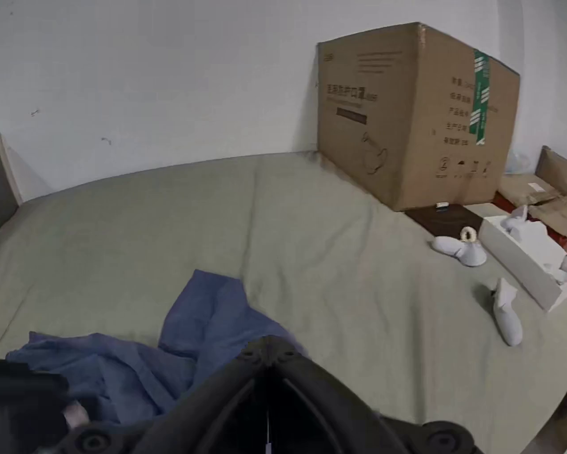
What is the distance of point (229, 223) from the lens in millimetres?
571

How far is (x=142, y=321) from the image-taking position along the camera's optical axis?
1.093ft

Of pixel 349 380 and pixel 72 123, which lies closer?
pixel 349 380

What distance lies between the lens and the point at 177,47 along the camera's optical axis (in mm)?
747

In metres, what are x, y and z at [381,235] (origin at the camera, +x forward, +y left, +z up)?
(0.537, -0.217, -0.018)

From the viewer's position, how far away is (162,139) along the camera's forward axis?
3.009ft

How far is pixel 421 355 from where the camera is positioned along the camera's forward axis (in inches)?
11.39

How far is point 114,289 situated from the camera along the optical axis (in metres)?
0.383

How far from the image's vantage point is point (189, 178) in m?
0.831

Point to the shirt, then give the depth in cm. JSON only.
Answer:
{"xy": [125, 368], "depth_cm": 24.4}

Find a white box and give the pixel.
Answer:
(527,263)

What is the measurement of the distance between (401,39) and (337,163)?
531 millimetres

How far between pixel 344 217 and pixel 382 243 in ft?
0.408

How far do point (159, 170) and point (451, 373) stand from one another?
1084 mm

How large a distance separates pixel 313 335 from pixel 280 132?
35.44 inches

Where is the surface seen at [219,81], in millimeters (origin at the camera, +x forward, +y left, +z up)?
(864, 241, 571)

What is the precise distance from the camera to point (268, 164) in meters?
0.933

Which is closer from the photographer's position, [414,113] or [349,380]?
[349,380]

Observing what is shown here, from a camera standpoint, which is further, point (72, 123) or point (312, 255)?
point (72, 123)
